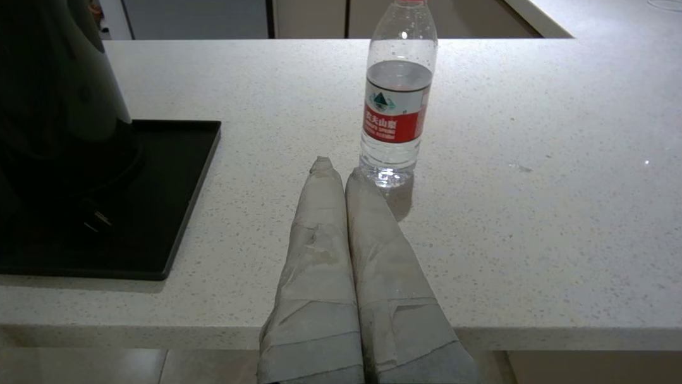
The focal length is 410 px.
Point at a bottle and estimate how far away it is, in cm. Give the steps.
Pixel: (403, 46)
Edges: (366, 81), (429, 88)
Size in the image = sqrt((429 - 366)**2 + (88 - 81)**2) = 63 px
True size ~ 5.8 cm
Distance = focal length * true size / size in the image = 410 * 5.8 / 63 = 37.7 cm
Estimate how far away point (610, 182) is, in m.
0.444
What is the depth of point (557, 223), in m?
0.404
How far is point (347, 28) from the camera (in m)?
1.746
